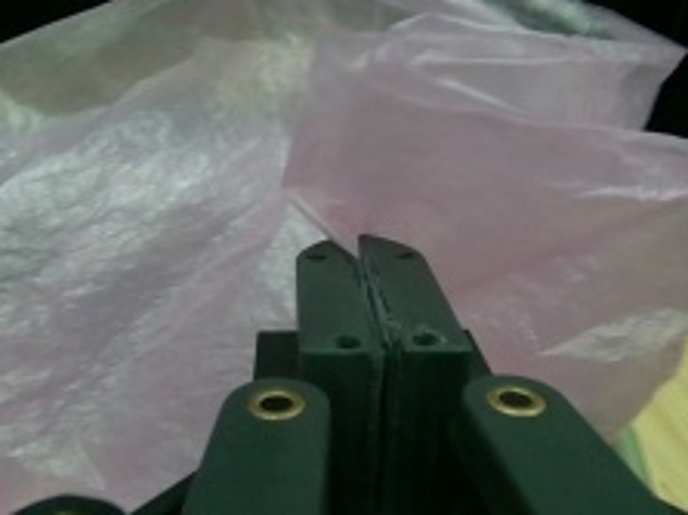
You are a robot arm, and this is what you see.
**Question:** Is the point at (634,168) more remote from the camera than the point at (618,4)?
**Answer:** No

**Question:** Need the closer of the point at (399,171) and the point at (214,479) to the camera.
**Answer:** The point at (214,479)

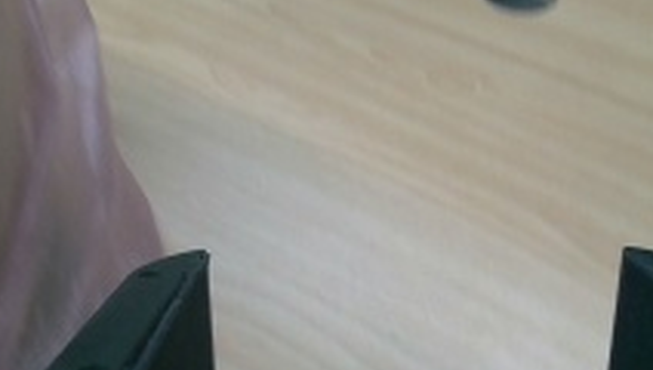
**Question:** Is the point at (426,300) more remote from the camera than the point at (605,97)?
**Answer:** No

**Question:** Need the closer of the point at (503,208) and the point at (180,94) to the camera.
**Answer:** The point at (503,208)

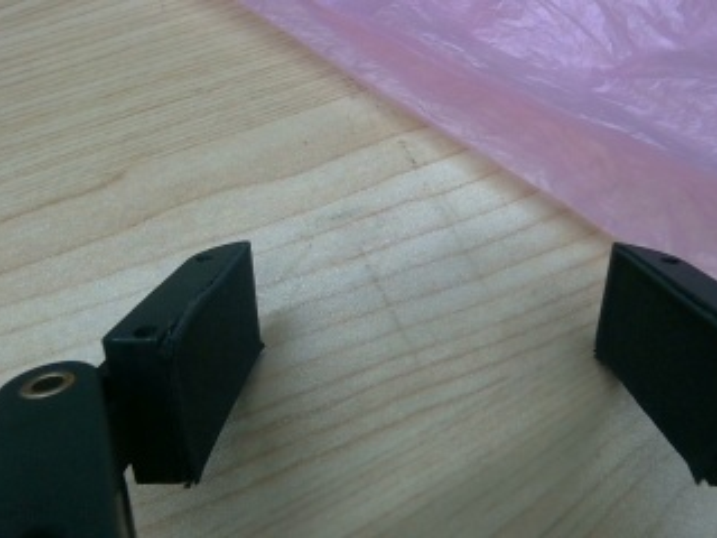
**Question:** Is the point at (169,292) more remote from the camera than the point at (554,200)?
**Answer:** No

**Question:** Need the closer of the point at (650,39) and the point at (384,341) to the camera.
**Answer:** The point at (384,341)

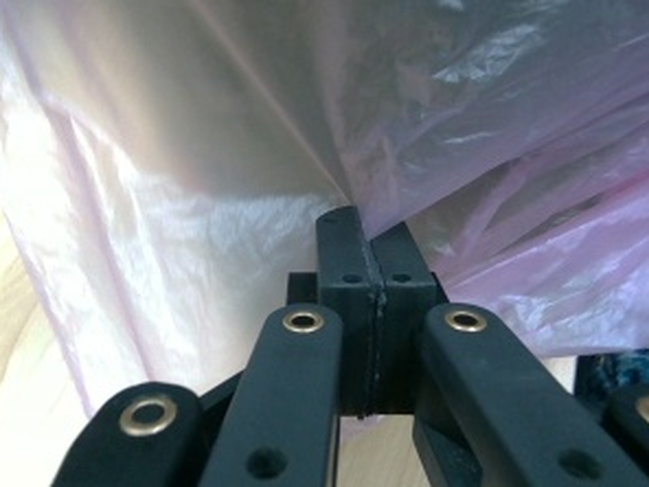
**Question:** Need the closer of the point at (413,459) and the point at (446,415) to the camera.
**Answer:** The point at (446,415)

